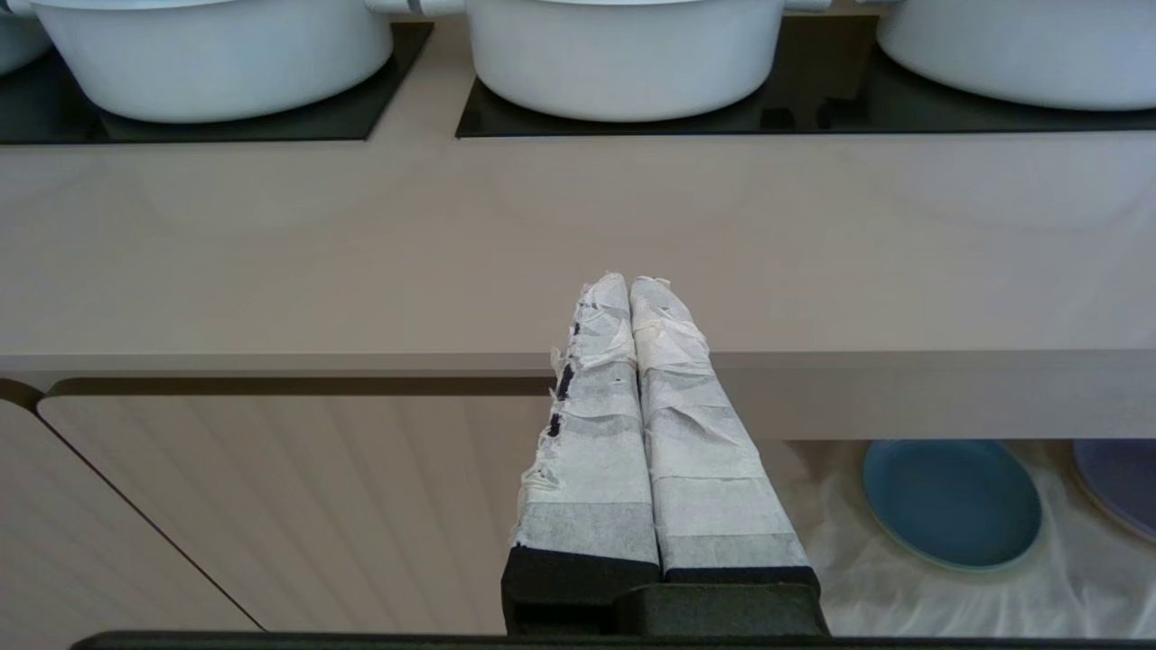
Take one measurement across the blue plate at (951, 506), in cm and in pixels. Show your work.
True size ≈ 19.2 cm
Endpoints: (869, 506), (1041, 506)
Size in pixels = 1041 - 869 = 172 px
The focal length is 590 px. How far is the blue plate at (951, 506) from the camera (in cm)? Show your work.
Depth = focal length · true size / size in pixels = 590 · 19.2 / 172 = 65.9 cm
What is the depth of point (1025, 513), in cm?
68.0
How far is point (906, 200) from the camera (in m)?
0.44
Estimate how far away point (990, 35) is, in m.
0.53
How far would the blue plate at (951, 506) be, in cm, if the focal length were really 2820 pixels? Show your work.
Depth = focal length · true size / size in pixels = 2820 · 19.2 / 172 = 314.8 cm
